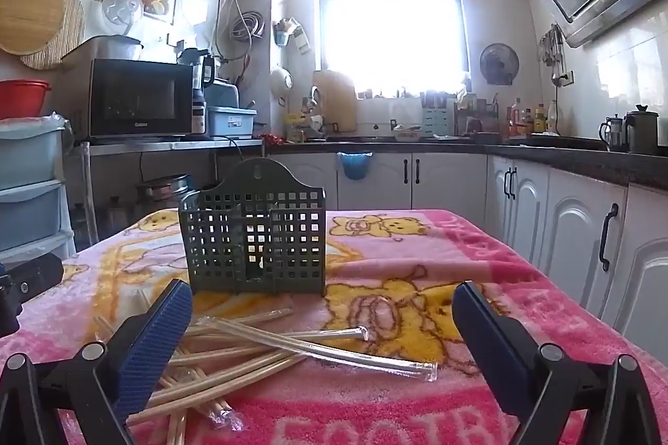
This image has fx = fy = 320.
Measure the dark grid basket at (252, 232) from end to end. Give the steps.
Actual size: about 17.6 cm
Endpoints: (251, 291), (253, 158)
Size in pixels = sqrt((253 - 251)^2 + (291 - 158)^2) = 133 px
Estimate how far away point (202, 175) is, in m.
1.864
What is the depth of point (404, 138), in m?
1.949
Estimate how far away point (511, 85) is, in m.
1.841
